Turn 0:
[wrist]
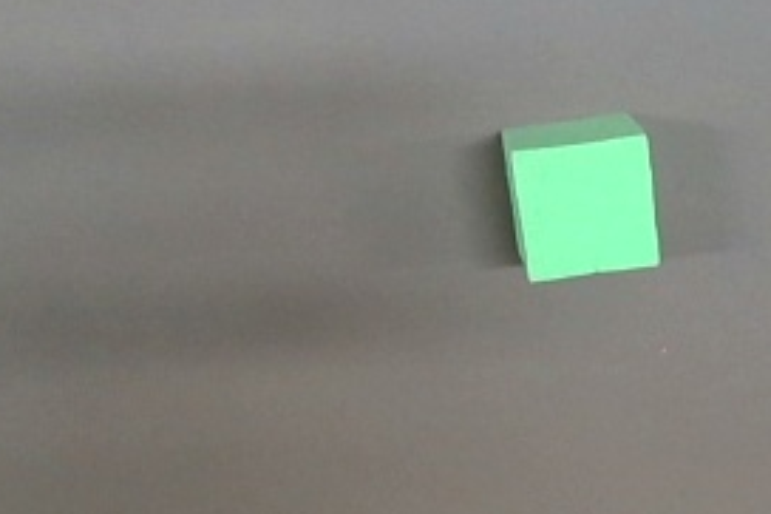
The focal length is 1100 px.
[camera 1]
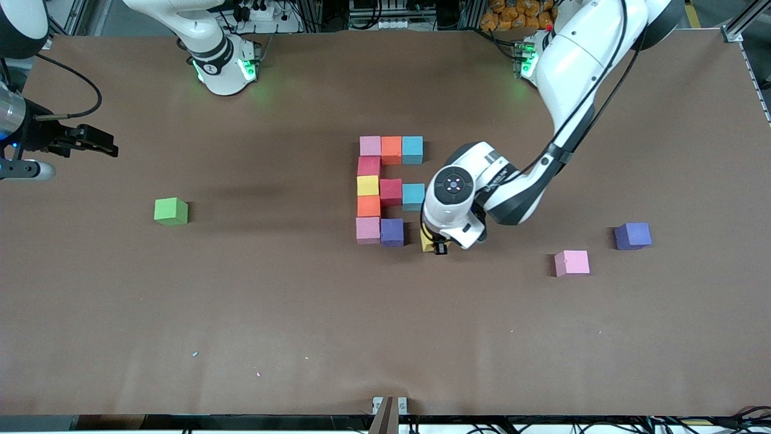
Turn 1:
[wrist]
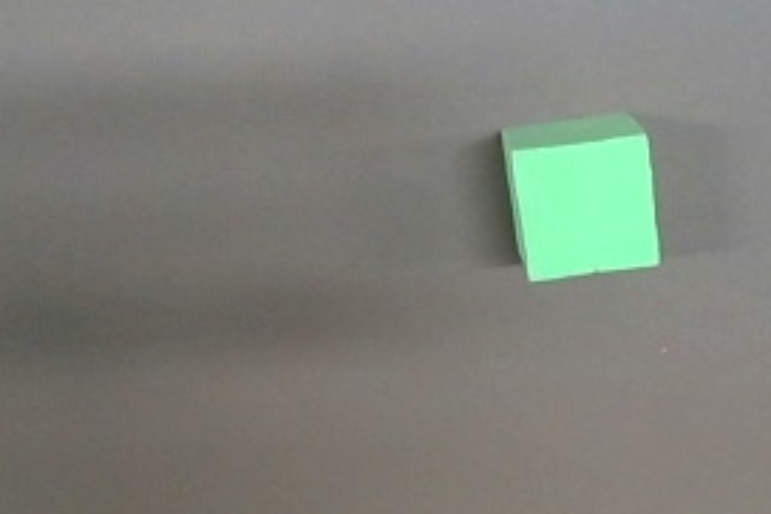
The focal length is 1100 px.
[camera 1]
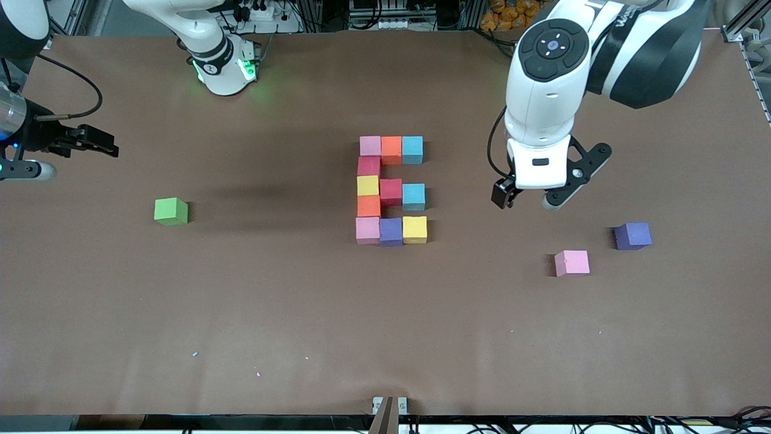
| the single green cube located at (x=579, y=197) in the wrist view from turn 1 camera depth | 48 cm. |
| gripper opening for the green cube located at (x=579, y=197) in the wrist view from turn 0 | 6 cm. |
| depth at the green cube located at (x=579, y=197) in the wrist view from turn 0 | 48 cm. |
